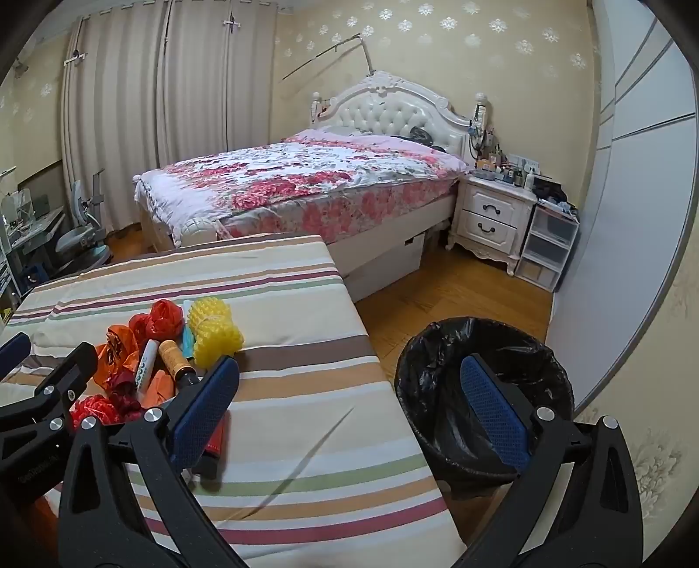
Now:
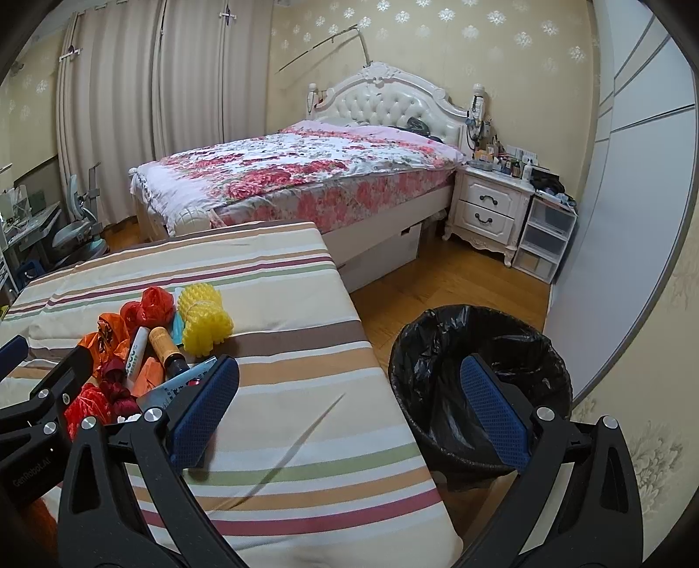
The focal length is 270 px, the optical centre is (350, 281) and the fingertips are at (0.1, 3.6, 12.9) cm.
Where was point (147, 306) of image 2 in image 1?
[156, 320]
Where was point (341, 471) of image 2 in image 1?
[350, 481]
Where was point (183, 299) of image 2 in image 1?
[193, 313]
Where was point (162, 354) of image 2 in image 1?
[172, 367]
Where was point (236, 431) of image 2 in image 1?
[247, 443]
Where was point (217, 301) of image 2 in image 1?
[227, 316]
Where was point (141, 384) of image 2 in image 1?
[152, 397]
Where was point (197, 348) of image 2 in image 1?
[208, 361]
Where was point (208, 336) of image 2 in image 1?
[218, 350]
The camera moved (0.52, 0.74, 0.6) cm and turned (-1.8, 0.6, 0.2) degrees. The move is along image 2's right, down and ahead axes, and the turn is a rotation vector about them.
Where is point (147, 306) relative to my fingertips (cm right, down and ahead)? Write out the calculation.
Match in image 1: (156, 320)
Lens distortion: too large to triangulate
Estimated depth ≈ 22.1 cm
Right of the camera ≈ -21.2 cm
Down from the camera ≈ 2.6 cm
Offset = (right, down, depth) − fingertips = (-21.2, 2.6, 22.1) − (0.1, 3.6, 12.9) = (-21.3, -1.0, 9.2) cm
If I closed now, would that point be between the fingertips? no
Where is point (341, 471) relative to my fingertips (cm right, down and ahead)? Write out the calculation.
Match in image 1: (350, 481)
Lens distortion: too large to triangulate
Estimated depth ≈ 15.0 cm
Right of the camera ≈ -0.6 cm
Down from the camera ≈ 12.8 cm
Offset = (right, down, depth) − fingertips = (-0.6, 12.8, 15.0) − (0.1, 3.6, 12.9) = (-0.7, 9.2, 2.1) cm
If I closed now, would that point be between the fingertips? no
